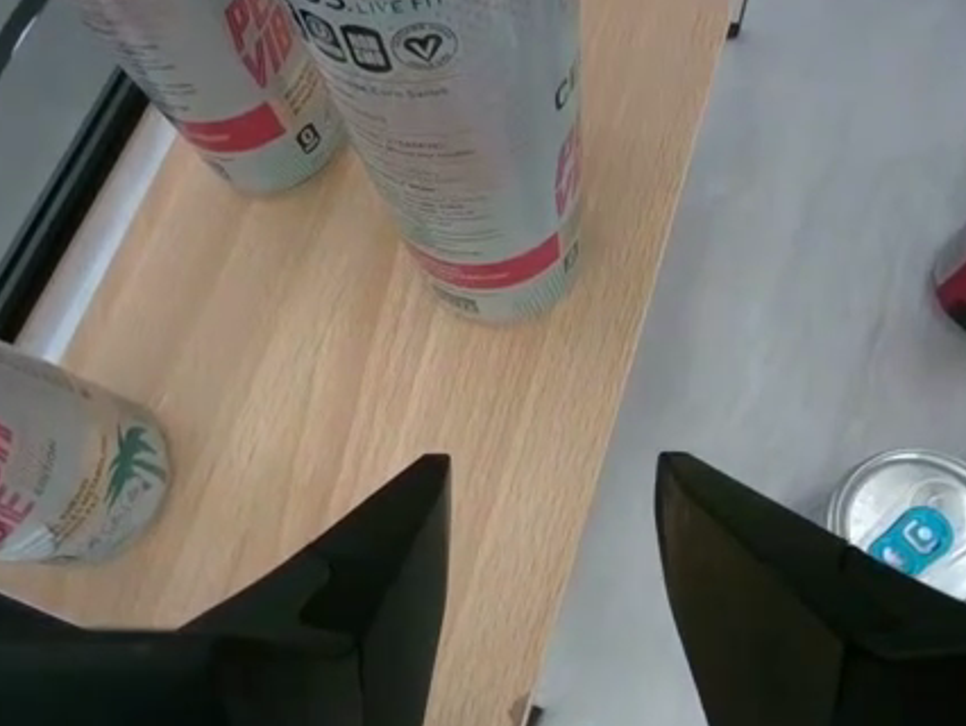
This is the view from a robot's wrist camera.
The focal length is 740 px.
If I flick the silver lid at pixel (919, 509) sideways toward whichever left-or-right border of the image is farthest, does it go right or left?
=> left
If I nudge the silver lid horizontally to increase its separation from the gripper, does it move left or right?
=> right
